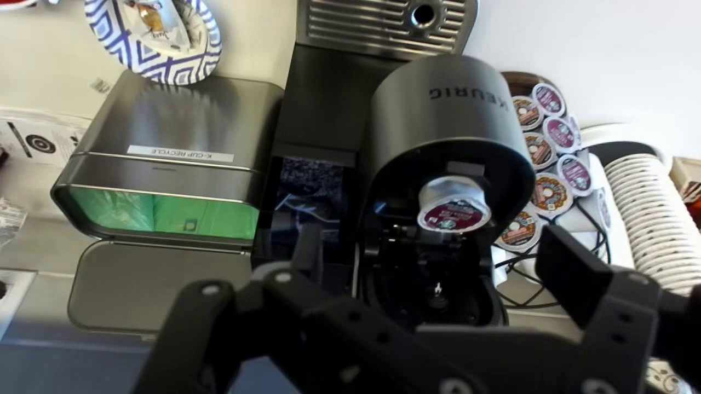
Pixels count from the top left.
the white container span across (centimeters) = 4.7
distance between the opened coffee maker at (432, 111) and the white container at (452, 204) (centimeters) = 6.4
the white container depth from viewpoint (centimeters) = 27.4
